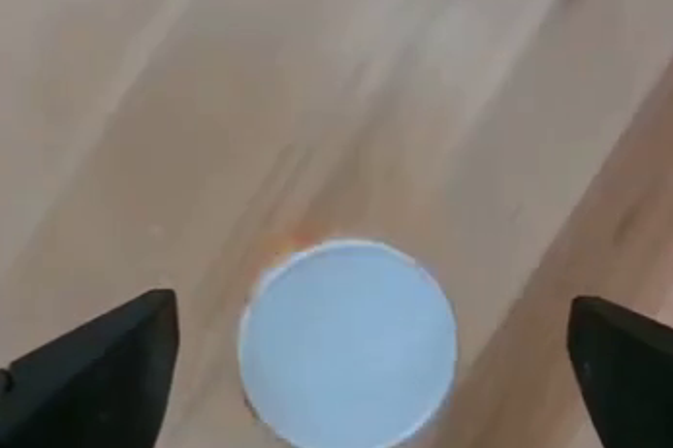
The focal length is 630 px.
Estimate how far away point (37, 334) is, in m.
0.18
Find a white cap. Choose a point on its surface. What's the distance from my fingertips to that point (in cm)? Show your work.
Where the fingertips would meet: at (384, 328), depth: about 11.0 cm
White cap: at (350, 319), depth: about 12.7 cm
Forward = object depth - fingertip depth = 12.7 - 11.0 = 1.7 cm
Right of the fingertips: about -0.5 cm
Down from the fingertips: about 0.1 cm
Distance = sqrt(forward^2 + right^2 + down^2) = sqrt(1.7^2 + (-0.5)^2 + 0.1^2) = 1.8 cm
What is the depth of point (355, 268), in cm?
12.7
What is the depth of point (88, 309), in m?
0.18
